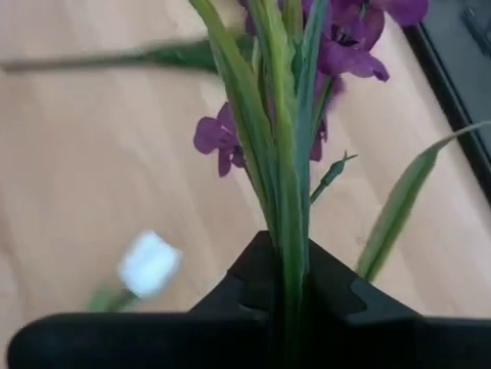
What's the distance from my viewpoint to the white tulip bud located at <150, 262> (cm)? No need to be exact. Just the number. 24
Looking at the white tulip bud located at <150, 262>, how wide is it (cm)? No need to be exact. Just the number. 4
